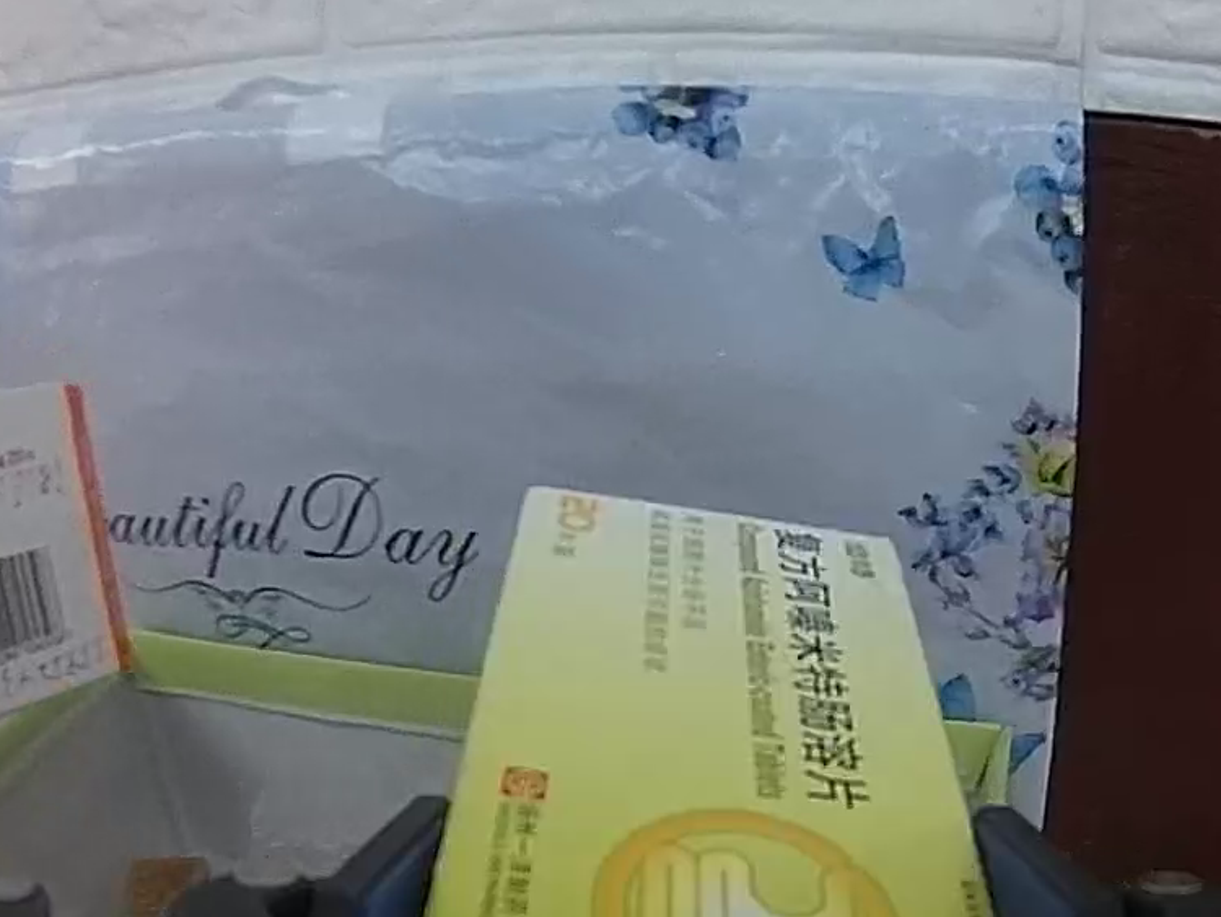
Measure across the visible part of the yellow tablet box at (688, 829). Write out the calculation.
Actual size ≈ 5.5 cm
Edges: (449, 817), (973, 845)
Size in pixels = √((973 − 449)² + (845 − 817)²) = 525 px
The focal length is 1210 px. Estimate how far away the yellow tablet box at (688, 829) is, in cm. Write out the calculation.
Distance from the camera = focal length × actual size / size in pixels = 1210 × 5.5 / 525 = 12.7 cm
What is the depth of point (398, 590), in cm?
33.9
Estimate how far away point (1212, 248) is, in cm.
25.5
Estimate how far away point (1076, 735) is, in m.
0.308
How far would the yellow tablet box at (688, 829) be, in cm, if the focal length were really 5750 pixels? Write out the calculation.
Distance from the camera = focal length × actual size / size in pixels = 5750 × 5.5 / 525 = 60.2 cm
